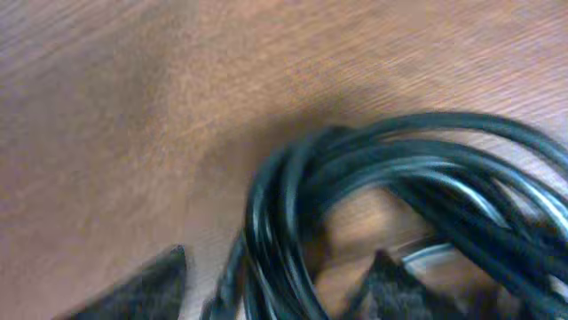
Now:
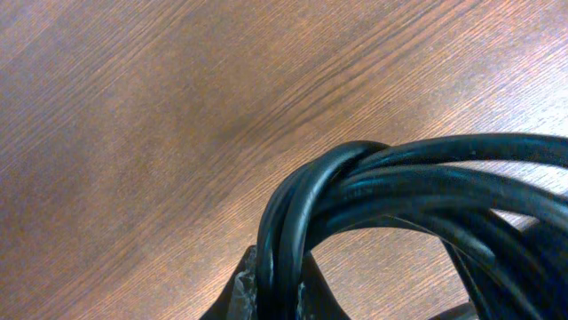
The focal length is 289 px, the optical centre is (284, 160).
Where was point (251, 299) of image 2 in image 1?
on the gripper
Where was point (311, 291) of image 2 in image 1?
on the gripper
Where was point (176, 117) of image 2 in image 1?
[93, 208]
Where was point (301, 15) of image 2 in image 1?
[400, 70]
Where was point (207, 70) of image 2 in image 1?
[171, 133]
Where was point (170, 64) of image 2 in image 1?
[107, 98]
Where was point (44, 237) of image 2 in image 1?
out of view
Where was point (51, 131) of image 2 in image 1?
out of view
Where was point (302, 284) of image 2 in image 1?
on the gripper
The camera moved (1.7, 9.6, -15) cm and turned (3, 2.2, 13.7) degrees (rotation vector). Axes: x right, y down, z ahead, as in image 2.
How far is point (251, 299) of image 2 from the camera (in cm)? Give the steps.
In image 1: it moves with the camera, so can't triangulate
Estimated depth ≈ 6.2 cm
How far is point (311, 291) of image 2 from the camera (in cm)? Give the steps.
In image 1: it moves with the camera, so can't triangulate
Estimated depth ≈ 6.5 cm
